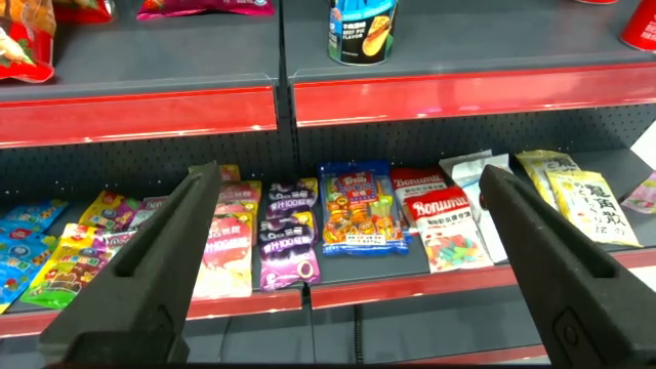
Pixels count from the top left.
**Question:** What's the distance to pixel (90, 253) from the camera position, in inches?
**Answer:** 25.9 in

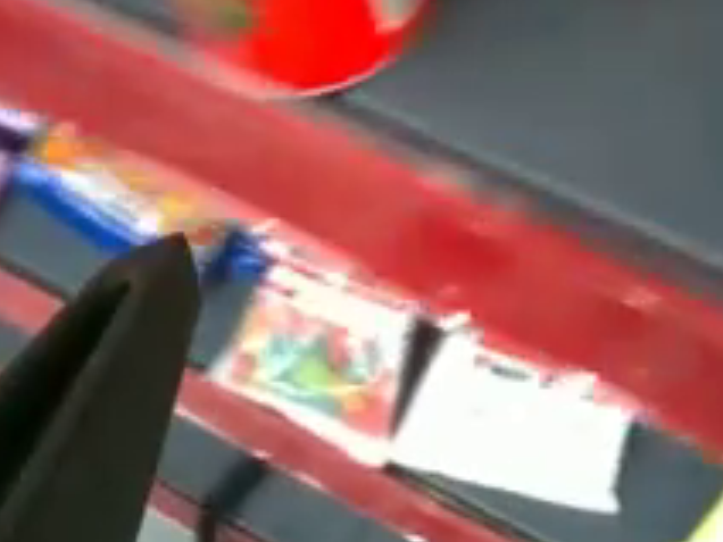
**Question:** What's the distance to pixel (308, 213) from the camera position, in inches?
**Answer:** 12.0 in

